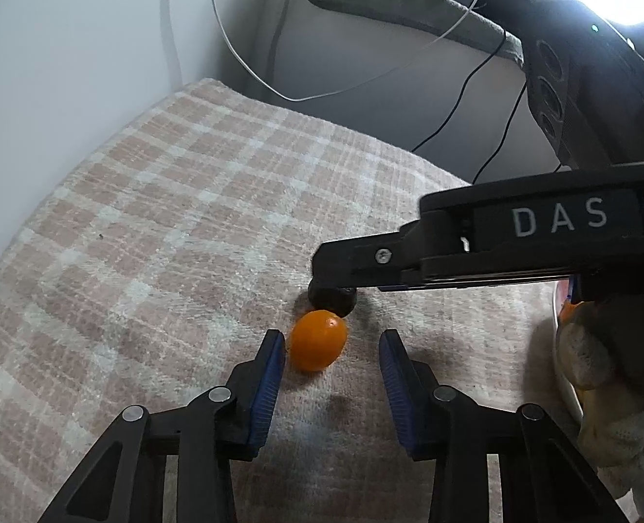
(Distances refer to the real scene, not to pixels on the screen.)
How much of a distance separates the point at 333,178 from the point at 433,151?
0.914 feet

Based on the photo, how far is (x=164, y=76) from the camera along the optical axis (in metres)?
0.218

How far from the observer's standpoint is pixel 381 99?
38.8cm

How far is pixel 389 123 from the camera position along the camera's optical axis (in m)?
0.414

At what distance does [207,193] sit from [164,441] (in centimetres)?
15.3

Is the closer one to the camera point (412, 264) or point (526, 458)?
point (526, 458)

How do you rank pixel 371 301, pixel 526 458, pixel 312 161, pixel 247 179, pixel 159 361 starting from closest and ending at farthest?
pixel 526 458
pixel 159 361
pixel 371 301
pixel 247 179
pixel 312 161

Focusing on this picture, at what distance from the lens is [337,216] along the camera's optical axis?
0.203 meters

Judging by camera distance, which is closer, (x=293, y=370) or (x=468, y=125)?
(x=293, y=370)

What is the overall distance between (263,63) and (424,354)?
45.3cm

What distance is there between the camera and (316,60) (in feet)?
1.208

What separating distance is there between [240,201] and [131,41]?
0.168 meters

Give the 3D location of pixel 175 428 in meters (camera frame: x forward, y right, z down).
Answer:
(0.066, -0.041, 0.046)

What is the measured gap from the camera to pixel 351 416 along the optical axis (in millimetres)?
122

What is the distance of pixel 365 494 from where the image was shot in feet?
0.327

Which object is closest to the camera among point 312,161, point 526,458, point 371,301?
point 526,458

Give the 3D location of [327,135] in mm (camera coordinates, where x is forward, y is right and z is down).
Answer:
(268, 4, -120)

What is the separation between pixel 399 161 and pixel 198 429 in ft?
0.903

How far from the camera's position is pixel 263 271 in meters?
0.157

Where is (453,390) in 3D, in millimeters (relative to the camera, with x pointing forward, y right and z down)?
(76, 38, 38)

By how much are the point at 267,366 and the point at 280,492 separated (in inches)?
2.21

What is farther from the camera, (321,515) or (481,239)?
(321,515)

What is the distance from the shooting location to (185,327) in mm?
125
